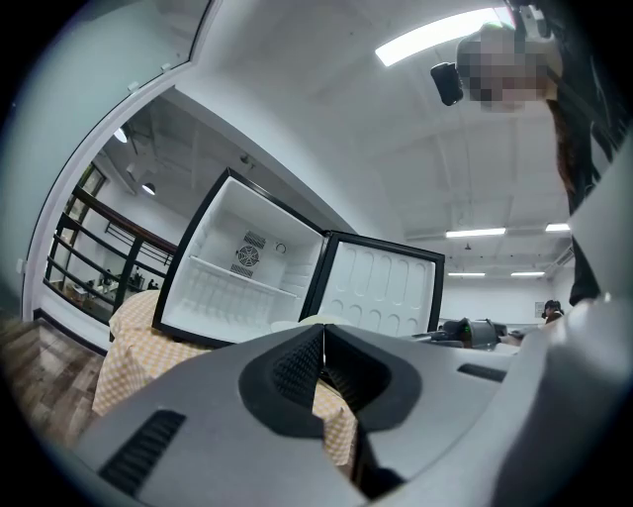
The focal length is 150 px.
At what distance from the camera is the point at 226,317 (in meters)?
0.481

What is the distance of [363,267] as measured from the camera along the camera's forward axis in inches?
18.83

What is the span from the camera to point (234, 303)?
52.9cm

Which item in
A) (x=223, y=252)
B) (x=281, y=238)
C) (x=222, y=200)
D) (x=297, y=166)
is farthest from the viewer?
(x=297, y=166)

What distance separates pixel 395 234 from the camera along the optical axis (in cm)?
355.9

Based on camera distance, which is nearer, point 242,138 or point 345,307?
point 345,307

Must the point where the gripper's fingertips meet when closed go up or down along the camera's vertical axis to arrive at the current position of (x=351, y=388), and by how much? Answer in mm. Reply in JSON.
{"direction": "down", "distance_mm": 33}

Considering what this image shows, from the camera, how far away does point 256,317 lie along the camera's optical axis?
1.892 feet

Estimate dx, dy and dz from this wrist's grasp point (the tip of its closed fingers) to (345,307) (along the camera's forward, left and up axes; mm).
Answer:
(335, -73, -115)

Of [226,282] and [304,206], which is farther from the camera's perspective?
[304,206]

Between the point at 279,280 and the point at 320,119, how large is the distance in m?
2.501

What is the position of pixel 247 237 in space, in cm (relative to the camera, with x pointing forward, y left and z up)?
(57.8, 29.5, 6.6)

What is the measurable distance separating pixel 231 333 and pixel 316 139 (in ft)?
7.657

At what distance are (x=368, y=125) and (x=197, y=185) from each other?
3.601m

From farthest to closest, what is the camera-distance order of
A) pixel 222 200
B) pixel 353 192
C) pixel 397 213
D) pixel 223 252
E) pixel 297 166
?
1. pixel 397 213
2. pixel 353 192
3. pixel 297 166
4. pixel 223 252
5. pixel 222 200

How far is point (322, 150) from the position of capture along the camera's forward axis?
6.177 feet

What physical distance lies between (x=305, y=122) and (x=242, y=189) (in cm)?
206.0

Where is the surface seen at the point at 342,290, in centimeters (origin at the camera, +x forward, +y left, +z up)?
(46.4, -7.3, -11.9)

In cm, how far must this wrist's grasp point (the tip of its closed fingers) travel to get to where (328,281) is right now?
36.9

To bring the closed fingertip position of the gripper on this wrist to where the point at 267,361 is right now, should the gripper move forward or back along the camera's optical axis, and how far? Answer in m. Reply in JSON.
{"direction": "back", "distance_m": 0.051}

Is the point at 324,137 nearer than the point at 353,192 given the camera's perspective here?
Yes

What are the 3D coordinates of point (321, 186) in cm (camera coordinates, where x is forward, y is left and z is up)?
(182.7, -3.0, 85.5)

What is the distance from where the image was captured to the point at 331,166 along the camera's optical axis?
1.999m

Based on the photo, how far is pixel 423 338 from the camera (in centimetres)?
13.0

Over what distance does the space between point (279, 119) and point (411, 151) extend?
2.245 meters

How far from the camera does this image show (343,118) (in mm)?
1951

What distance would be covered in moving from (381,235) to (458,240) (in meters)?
2.704
